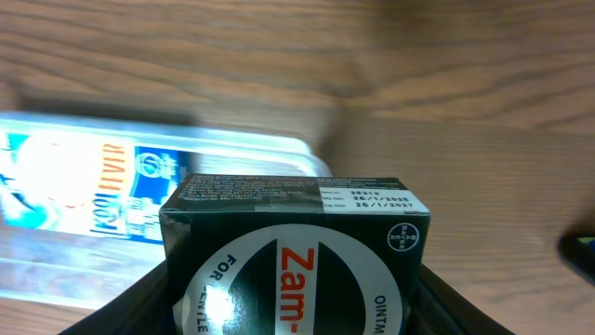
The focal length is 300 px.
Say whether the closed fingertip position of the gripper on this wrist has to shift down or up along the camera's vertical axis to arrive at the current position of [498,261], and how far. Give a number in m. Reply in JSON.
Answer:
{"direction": "down", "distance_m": 0.059}

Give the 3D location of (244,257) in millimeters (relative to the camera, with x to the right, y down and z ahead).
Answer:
(-12, 21, 70)

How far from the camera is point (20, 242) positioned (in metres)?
0.330

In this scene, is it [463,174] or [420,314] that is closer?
[420,314]

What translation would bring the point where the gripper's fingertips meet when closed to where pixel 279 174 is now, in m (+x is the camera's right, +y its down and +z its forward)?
(-0.014, -0.027, 0.190)

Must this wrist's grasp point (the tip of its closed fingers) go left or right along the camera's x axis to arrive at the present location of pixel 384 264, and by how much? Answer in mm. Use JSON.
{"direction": "right", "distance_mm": 21}

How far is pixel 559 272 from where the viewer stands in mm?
290

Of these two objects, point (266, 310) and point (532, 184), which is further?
point (532, 184)

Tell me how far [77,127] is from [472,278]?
16.02 inches

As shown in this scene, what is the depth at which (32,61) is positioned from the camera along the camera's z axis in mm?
274

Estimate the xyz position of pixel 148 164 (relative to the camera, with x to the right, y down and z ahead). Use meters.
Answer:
(-0.127, -0.002, 0.262)

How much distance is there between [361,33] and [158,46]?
6.87 inches

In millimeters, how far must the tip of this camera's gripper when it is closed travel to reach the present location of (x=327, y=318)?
22

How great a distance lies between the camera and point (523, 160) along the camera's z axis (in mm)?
264

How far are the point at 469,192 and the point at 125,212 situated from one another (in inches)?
12.46

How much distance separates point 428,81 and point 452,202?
0.372 ft

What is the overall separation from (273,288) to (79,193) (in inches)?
10.99

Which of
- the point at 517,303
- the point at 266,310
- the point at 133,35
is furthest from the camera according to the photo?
the point at 517,303

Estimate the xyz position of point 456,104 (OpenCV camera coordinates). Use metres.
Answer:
(0.138, -0.052, 0.256)

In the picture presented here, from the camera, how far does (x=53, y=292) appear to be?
1.133 feet

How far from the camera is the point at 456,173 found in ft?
0.891

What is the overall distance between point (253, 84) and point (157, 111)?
3.68 inches

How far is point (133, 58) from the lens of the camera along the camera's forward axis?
10.49 inches

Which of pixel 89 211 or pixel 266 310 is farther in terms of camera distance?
pixel 89 211

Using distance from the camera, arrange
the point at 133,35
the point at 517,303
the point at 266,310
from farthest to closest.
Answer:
the point at 517,303, the point at 133,35, the point at 266,310

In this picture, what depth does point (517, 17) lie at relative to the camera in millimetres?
235

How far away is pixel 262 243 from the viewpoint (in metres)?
0.069
